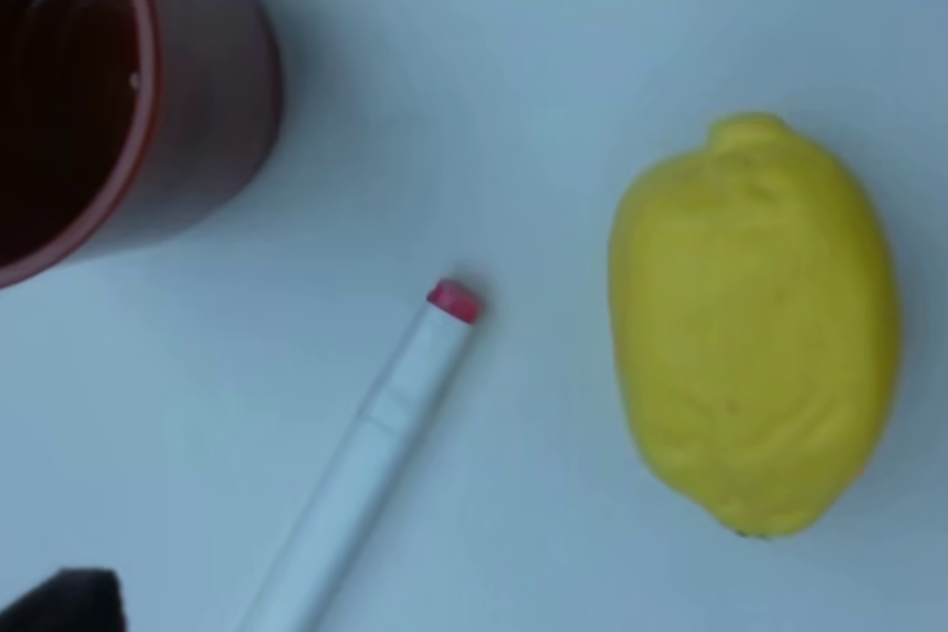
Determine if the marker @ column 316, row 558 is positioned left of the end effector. Yes.
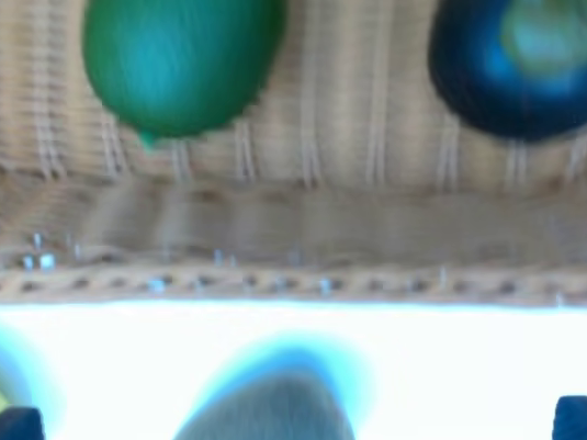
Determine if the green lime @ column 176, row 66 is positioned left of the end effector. Yes.
